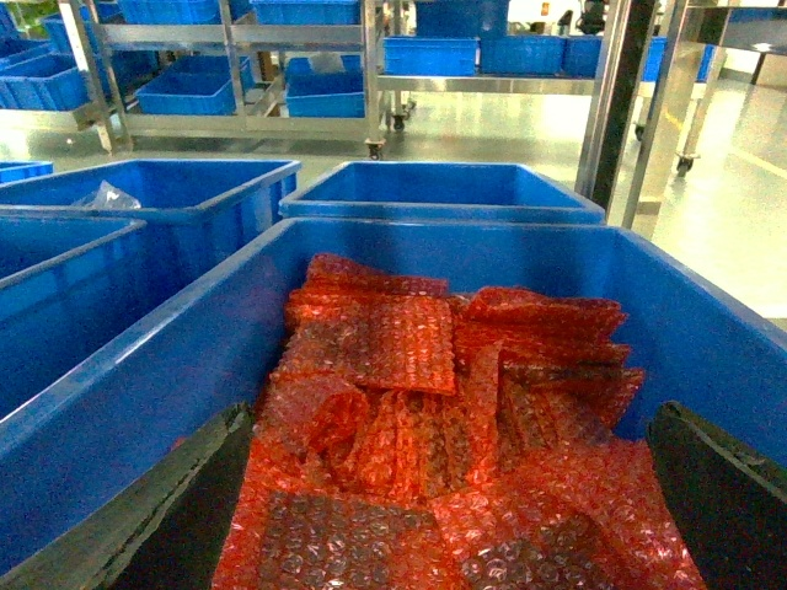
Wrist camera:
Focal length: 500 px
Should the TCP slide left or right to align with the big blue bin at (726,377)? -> Right for the big blue bin at (726,377).
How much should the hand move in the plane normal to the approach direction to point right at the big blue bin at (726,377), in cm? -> You'd move 18.2cm to the right and 11.4cm down.
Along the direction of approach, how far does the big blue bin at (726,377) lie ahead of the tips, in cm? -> About 15.9cm.
